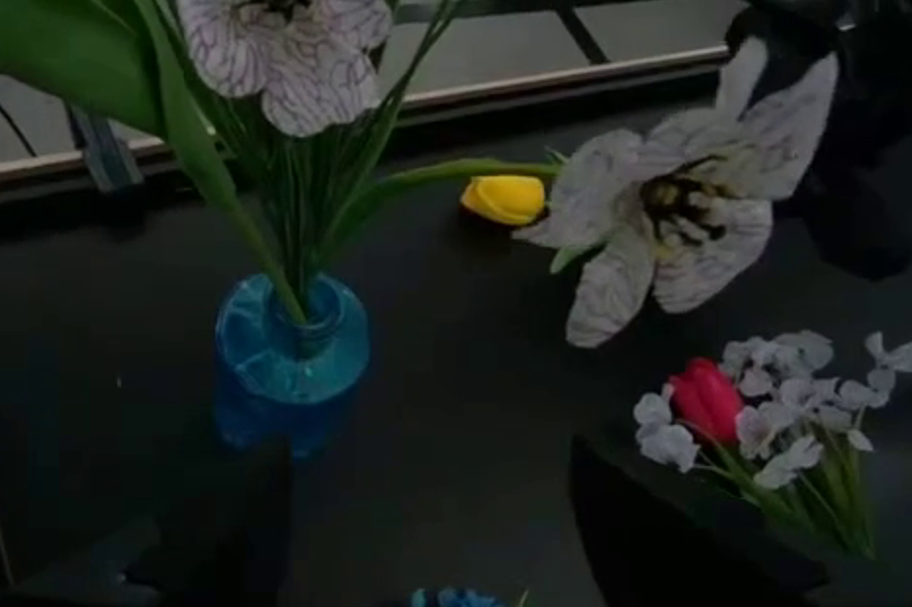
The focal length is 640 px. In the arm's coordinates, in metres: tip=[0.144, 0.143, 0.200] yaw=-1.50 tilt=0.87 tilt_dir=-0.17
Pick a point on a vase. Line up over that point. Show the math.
Vase: pixel (290, 365)
Where the gripper would land: (279, 601)
Gap right in the picture: about -0.013 m
Gap up in the picture: about 0.073 m
Picture right, in the arm's axes = (cos(yaw), sin(yaw)) = (cos(-1.50), sin(-1.50)) = (0.071, -0.997)
Picture up, in the arm's axes = (-sin(yaw), cos(yaw)) = (0.997, 0.071)
Move = gap right * picture right + gap up * picture up = -0.013 * (0.071, -0.997) + 0.073 * (0.997, 0.071) = (0.072, 0.018) m
Goal = tip + move = (0.144, 0.143) + (0.072, 0.018) = (0.216, 0.161) m
Length of the move = sqrt(0.072^2 + 0.018^2) = 0.074 m
Lined up before moving (within 0.02 m)? 0.074 >= 0.02, so no
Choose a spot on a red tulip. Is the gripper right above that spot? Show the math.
Red tulip: pixel (709, 404)
Where the gripper would land: (279, 601)
Gap right in the picture: about 0.231 m
Gap up in the picture: about 0.107 m
Picture right, in the arm's axes = (cos(yaw), sin(yaw)) = (cos(-1.50), sin(-1.50)) = (0.071, -0.997)
Picture up, in the arm's axes = (-sin(yaw), cos(yaw)) = (0.997, 0.071)
Move = gap right * picture right + gap up * picture up = 0.231 * (0.071, -0.997) + 0.107 * (0.997, 0.071) = (0.123, -0.223) m
Goal = tip + move = (0.144, 0.143) + (0.123, -0.223) = (0.267, -0.080) m
Length of the move = sqrt(0.123^2 + (-0.223)^2) = 0.255 m
Lined up (within 0.02 m)? 0.255 >= 0.02, so no
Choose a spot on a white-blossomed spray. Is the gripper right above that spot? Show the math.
White-blossomed spray: pixel (791, 463)
Where the gripper would land: (279, 601)
Gap right in the picture: about 0.264 m
Gap up in the picture: about 0.072 m
Picture right, in the arm's axes = (cos(yaw), sin(yaw)) = (cos(-1.50), sin(-1.50)) = (0.071, -0.997)
Picture up, in the arm's axes = (-sin(yaw), cos(yaw)) = (0.997, 0.071)
Move = gap right * picture right + gap up * picture up = 0.264 * (0.071, -0.997) + 0.072 * (0.997, 0.071) = (0.091, -0.258) m
Goal = tip + move = (0.144, 0.143) + (0.091, -0.258) = (0.235, -0.115) m
Length of the move = sqrt(0.091^2 + (-0.258)^2) = 0.274 m
Lined up (within 0.02 m)? 0.274 >= 0.02, so no
